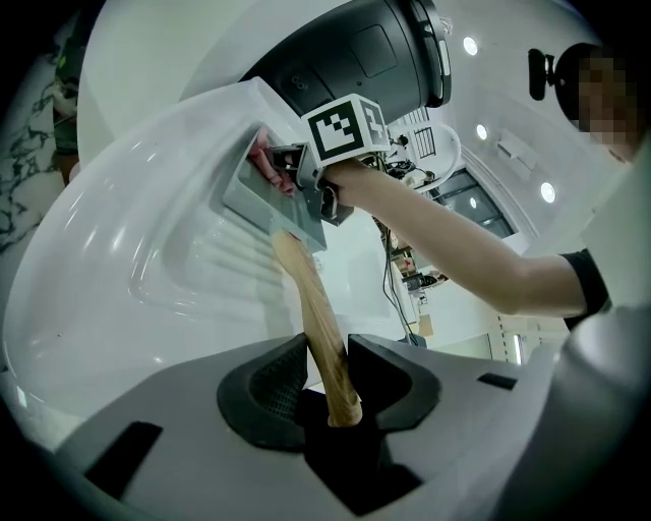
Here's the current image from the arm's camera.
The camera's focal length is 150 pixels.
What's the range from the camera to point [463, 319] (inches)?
122.7 inches
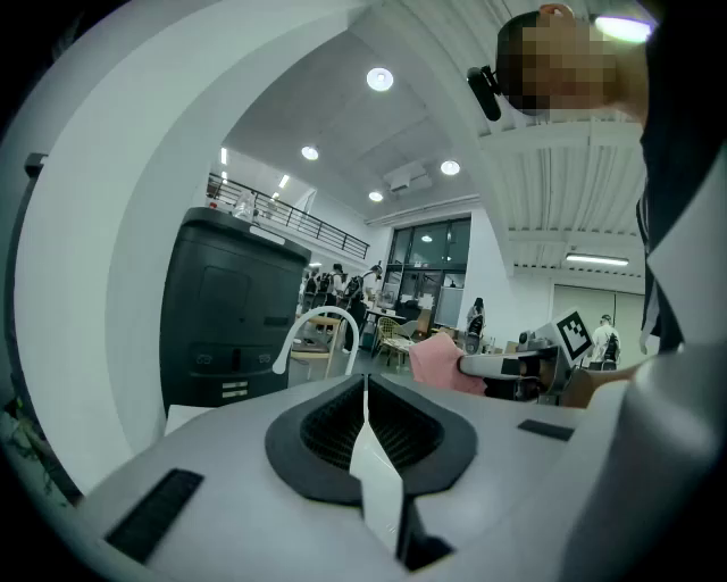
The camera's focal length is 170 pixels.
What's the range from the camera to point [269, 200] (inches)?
204.4 inches
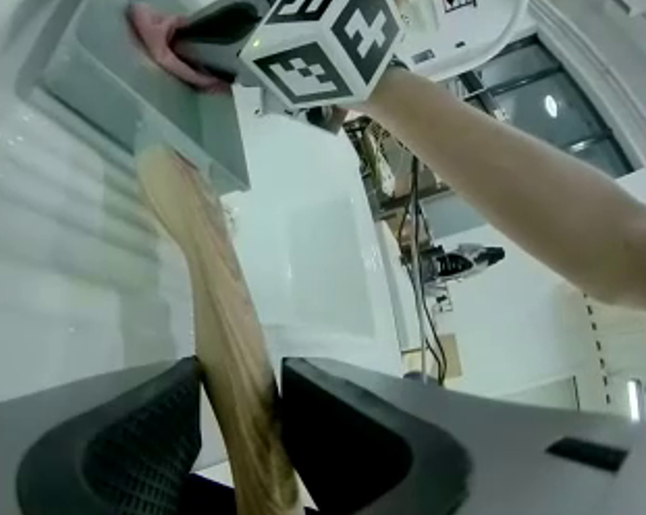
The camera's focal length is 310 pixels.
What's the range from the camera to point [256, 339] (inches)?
4.2 inches
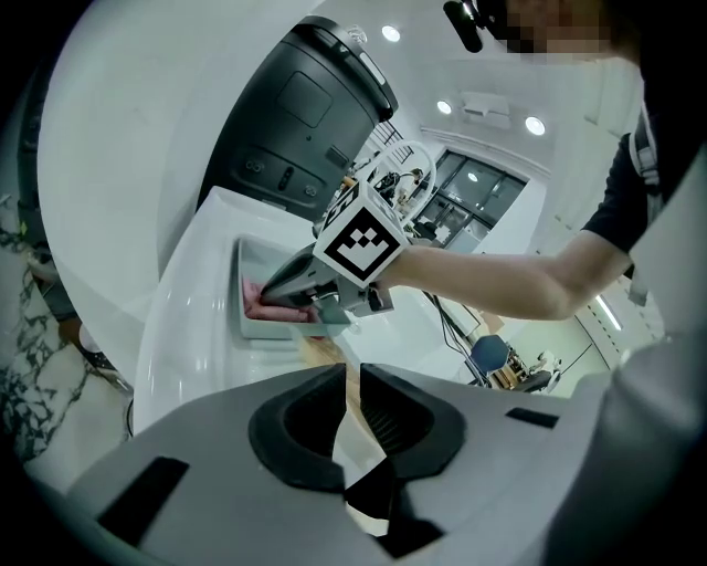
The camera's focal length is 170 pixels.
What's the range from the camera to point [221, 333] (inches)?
5.2 inches
